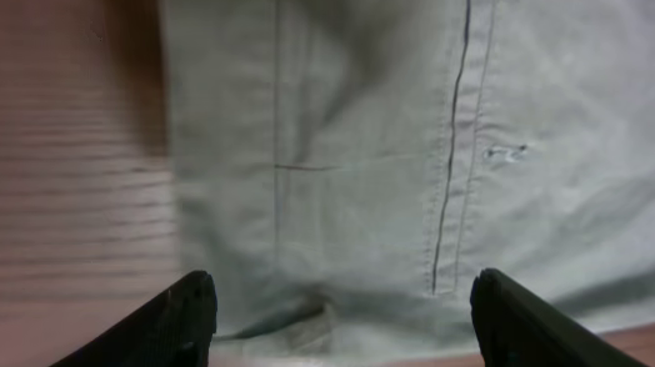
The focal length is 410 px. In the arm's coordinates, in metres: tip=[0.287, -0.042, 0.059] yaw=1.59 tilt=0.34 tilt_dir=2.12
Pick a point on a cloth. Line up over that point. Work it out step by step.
Cloth: at (458, 84)
Spot straight below the gripper: (290, 184)
Offset right in the picture ≈ 0.071 m
Offset up in the picture ≈ 0.038 m
Picture right, in the arm's axes = (cos(yaw), sin(yaw)) = (cos(1.59), sin(1.59)) = (-0.019, 1.000)
Picture up, in the arm's axes = (-sin(yaw), cos(yaw)) = (-1.000, -0.019)
Move = offset right × picture right + offset up × picture up = 0.071 × (-0.019, 1.000) + 0.038 × (-1.000, -0.019) = (-0.039, 0.070) m
Target = tip + move = (0.287, -0.042) + (-0.039, 0.070) = (0.248, 0.028) m
Distance to move = √((-0.039)² + 0.070²) = 0.080 m
Lined up before moving (within 0.02 m)? 0.080 ≥ 0.02, so no
